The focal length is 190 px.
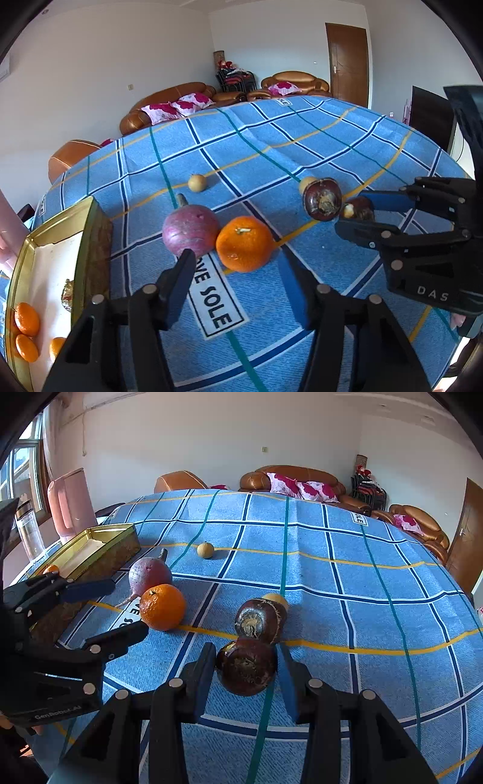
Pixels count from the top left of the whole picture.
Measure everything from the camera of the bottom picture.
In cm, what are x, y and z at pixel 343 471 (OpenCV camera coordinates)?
(203.5, -261.9, 269.8)

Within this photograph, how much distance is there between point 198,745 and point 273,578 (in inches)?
7.70

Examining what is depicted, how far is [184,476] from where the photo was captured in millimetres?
1128

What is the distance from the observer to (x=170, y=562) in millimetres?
256

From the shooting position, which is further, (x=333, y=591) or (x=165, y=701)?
(x=333, y=591)

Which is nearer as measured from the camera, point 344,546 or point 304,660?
point 304,660

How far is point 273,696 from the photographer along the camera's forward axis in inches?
4.81

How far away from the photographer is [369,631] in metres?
0.164

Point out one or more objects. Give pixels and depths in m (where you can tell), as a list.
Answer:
- blue checked tablecloth [346, 560]: 0.253 m
- small pale yellow fruit [276, 600]

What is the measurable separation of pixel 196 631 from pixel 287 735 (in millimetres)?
118

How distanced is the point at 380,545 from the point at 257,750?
14.24 inches

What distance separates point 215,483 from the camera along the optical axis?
86.76 inches

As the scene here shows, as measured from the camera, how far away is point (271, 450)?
210.5 centimetres

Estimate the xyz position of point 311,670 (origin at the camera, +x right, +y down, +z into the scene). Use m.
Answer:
(0.055, 0.058, 0.136)

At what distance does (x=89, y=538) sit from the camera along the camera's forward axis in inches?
12.24

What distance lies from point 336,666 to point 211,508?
13.62 inches

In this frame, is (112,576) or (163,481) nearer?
(112,576)

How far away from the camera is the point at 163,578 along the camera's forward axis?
0.179 m
